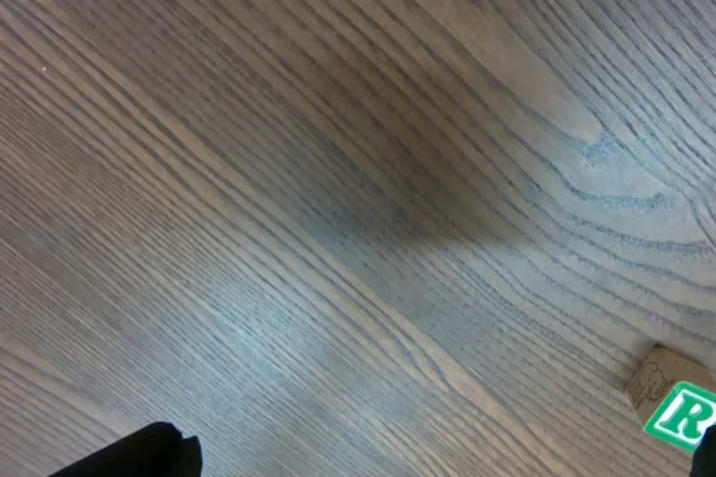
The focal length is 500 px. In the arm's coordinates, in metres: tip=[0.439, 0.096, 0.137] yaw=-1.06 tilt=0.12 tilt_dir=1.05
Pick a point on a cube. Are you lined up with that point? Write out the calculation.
Cube: pixel (679, 401)
Going straight down, the gripper lands at: (446, 243)
Error right in the picture ≈ 0.104 m
Error up in the picture ≈ -0.058 m
Picture right, in the arm's axes = (cos(yaw), sin(yaw)) = (cos(-1.06), sin(-1.06)) = (0.489, -0.872)
Picture up, in the arm's axes = (-sin(yaw), cos(yaw)) = (0.872, 0.489)
Move = error right × picture right + error up × picture up = 0.104 × (0.489, -0.872) + (-0.058) × (0.872, 0.489) = (0.000, -0.119) m
Goal = tip + move = (0.439, 0.096) + (0.000, -0.119) = (0.439, -0.023) m
Length of the move = √(0.000² + (-0.119)²) = 0.119 m
Lined up (within 0.02 m)? 0.119 ≥ 0.02, so no
